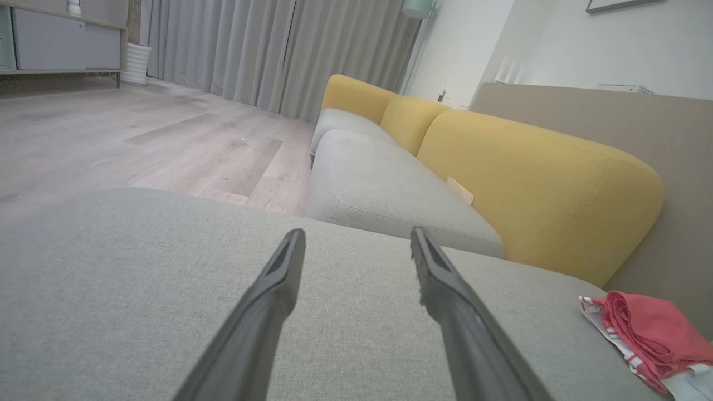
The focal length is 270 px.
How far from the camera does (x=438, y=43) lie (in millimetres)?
2644

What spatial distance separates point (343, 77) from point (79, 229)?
2840mm

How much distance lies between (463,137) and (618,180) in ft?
2.23

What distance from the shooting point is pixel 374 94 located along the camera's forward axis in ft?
8.97

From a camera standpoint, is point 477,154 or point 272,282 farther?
point 477,154

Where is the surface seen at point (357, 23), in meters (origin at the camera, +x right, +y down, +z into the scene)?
(0.020, -2.272, 3.218)

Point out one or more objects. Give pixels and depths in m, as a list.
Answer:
- garment [652, 335]: 0.363 m

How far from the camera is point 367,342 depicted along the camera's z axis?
263 mm

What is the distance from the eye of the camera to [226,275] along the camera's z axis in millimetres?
288

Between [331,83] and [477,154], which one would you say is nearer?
[477,154]

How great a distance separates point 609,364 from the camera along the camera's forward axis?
0.34 metres

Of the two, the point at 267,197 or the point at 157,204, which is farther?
the point at 267,197

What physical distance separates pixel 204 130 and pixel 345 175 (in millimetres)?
1614

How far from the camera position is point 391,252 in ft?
1.45

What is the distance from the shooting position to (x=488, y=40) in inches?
70.59

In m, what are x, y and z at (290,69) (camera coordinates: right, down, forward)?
(-0.814, -1.768, 3.349)

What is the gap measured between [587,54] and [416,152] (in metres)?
1.01

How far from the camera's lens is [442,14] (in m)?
2.74
